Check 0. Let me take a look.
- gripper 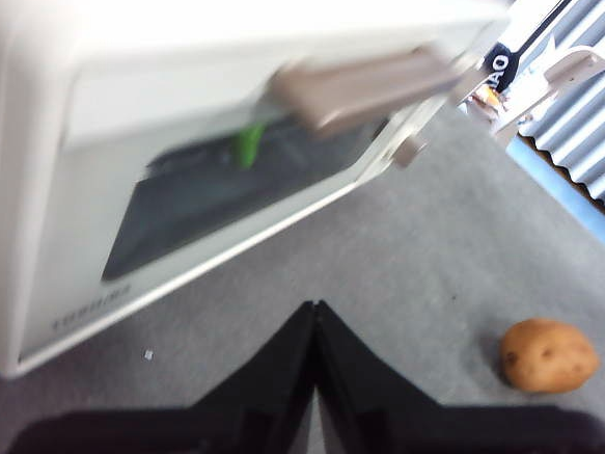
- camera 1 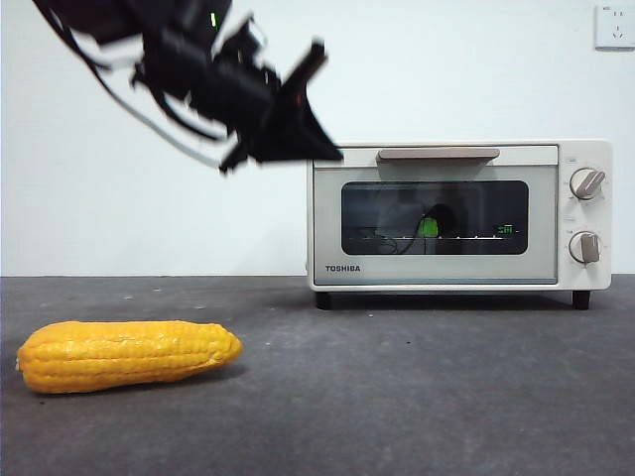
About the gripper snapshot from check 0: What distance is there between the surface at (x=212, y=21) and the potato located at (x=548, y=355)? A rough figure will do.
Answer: ~38 cm
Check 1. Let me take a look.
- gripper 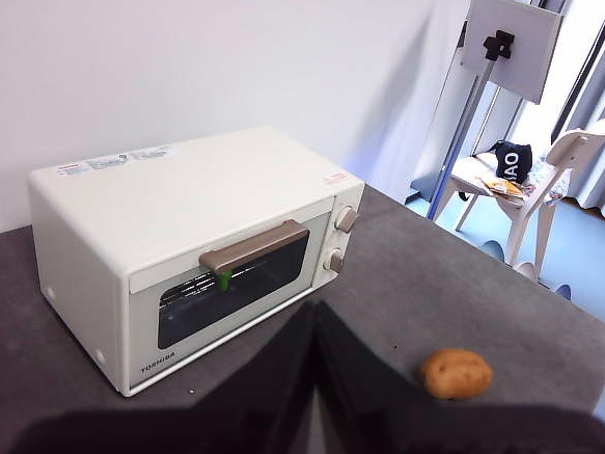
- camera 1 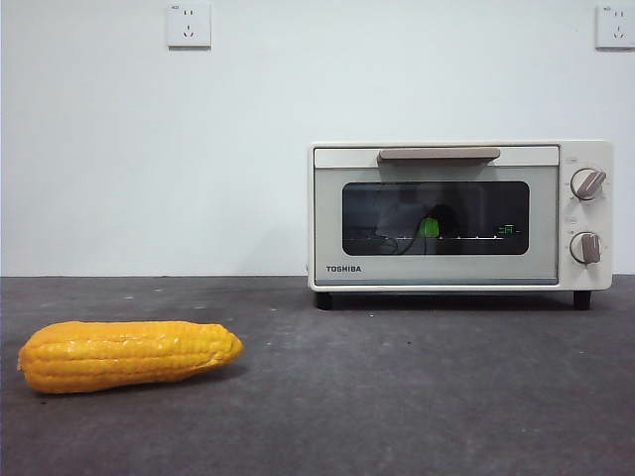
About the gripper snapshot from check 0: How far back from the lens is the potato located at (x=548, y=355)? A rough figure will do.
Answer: ~39 cm
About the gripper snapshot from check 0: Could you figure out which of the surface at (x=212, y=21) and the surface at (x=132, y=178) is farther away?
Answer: the surface at (x=132, y=178)
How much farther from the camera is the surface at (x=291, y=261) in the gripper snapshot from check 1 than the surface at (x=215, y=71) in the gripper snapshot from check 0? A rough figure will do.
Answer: 48 cm
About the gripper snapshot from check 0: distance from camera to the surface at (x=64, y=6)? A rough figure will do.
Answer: ~11 cm
